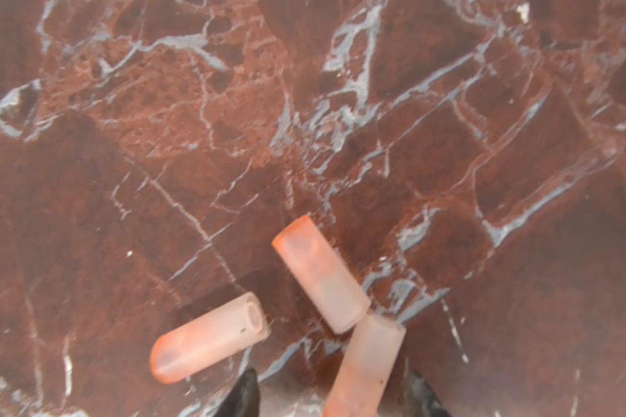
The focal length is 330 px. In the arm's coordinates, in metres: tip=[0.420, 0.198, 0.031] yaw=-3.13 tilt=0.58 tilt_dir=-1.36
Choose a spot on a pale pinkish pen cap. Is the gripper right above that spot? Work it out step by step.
Pale pinkish pen cap: pixel (227, 330)
Where the gripper would land: (330, 358)
Offset right in the picture ≈ -0.032 m
Offset up in the picture ≈ 0.012 m
Picture right, in the arm's axes = (cos(yaw), sin(yaw)) = (cos(-3.13), sin(-3.13)) = (-1.000, -0.012)
Picture up, in the arm's axes = (-sin(yaw), cos(yaw)) = (0.012, -1.000)
Move = offset right × picture right + offset up × picture up = -0.032 × (-1.000, -0.012) + 0.012 × (0.012, -1.000) = (0.032, -0.012) m
New position = tip + move = (0.420, 0.198) + (0.032, -0.012) = (0.452, 0.186) m
Distance to move = √(0.032² + (-0.012)²) = 0.034 m
Lined up (within 0.02 m)? 0.034 ≥ 0.02, so no
